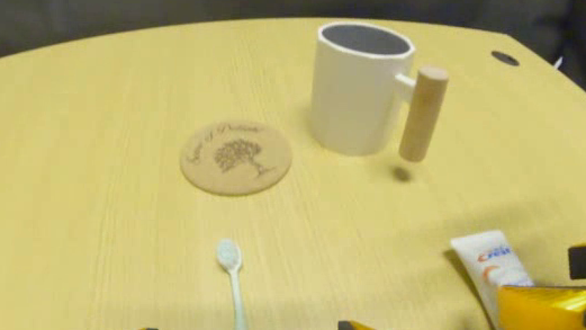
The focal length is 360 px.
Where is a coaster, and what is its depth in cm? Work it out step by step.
Location: (235, 155)
Edges: (180, 158), (291, 158)
Apparent span = 291 - 180 = 111 px
Actual span ≈ 9.7 cm
Distance = focal length * actual span / apparent span = 360 * 9.7 / 111 = 31.5 cm
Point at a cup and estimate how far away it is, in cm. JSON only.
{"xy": [345, 52], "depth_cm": 25.1}
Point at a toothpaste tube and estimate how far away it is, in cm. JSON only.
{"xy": [486, 255], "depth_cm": 20.6}
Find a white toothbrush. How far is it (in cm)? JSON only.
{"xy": [231, 257], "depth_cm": 23.5}
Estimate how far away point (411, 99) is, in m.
0.25
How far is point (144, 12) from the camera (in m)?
0.68
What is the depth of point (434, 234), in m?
0.25
